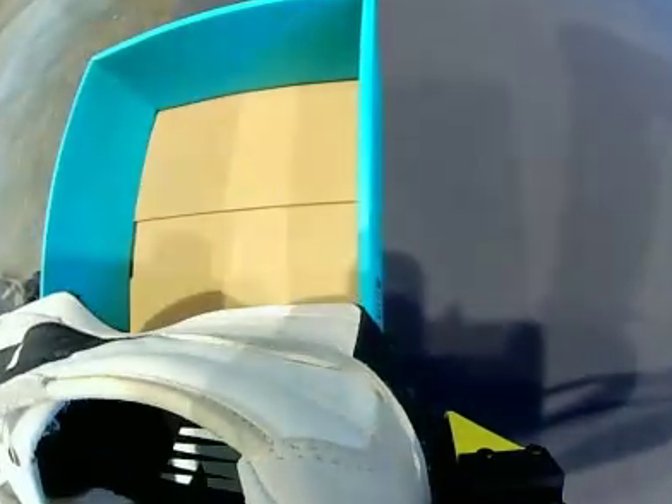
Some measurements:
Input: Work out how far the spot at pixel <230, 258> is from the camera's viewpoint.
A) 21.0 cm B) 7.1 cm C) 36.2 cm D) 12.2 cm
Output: C
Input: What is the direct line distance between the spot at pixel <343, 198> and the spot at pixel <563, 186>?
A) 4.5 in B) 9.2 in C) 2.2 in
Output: B
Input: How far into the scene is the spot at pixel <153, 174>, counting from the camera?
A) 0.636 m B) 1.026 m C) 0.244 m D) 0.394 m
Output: D
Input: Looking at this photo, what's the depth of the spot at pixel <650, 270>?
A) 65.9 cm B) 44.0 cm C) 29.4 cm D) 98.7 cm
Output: C
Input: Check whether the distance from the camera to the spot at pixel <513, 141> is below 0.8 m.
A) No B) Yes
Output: B
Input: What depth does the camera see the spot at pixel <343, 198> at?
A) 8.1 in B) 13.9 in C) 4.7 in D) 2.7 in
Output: B
